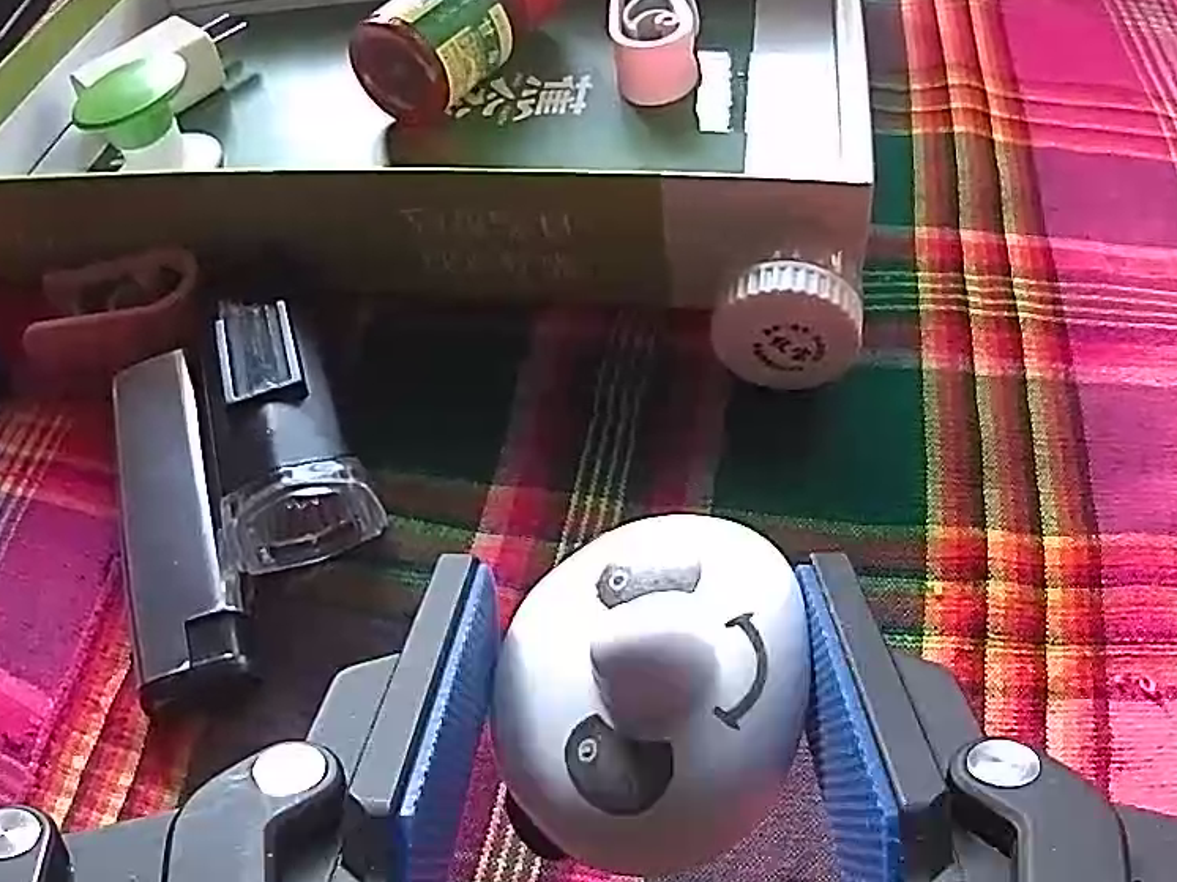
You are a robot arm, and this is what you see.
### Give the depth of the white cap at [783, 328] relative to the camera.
Somewhere near 16.7 cm.

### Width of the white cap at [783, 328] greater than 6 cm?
no

